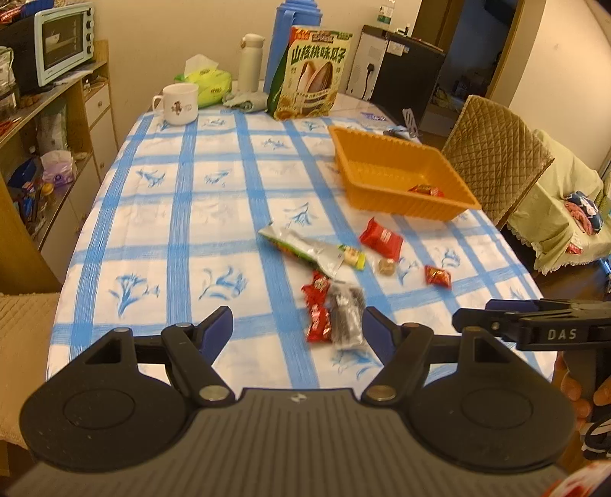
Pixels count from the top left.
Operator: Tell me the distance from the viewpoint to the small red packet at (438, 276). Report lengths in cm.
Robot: 37.3 centimeters
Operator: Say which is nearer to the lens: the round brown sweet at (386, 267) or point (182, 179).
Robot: the round brown sweet at (386, 267)
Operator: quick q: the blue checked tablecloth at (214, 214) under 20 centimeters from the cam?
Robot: no
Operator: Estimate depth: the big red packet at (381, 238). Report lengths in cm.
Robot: 39.1 centimeters
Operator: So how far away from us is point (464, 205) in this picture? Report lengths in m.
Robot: 0.442 meters
